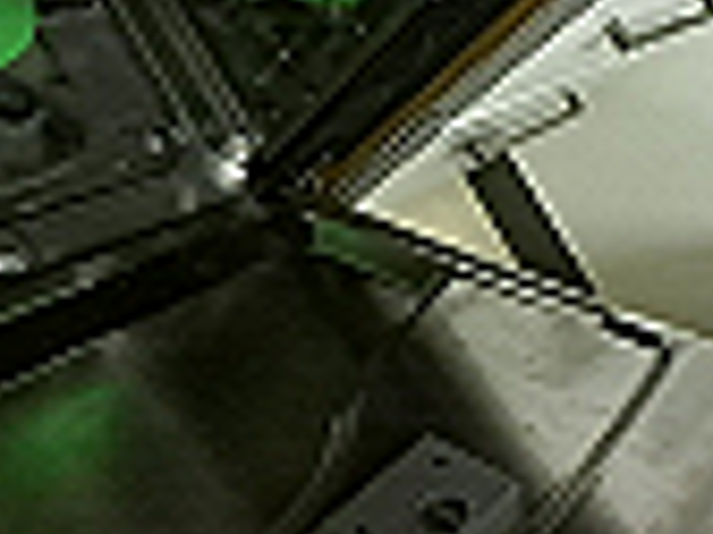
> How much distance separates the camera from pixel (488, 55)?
approx. 66.4 cm
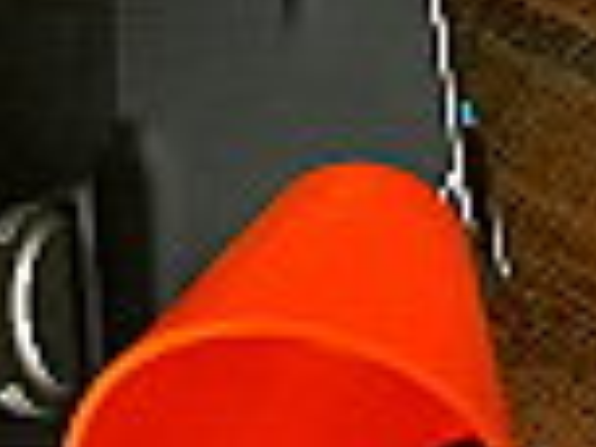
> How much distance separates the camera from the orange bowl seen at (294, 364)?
approx. 17.3 cm
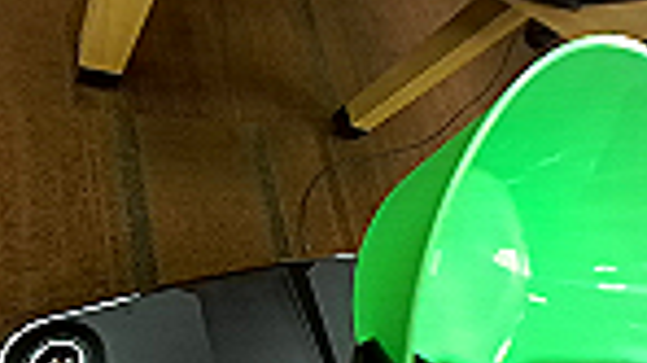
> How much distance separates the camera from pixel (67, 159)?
approx. 76.9 cm
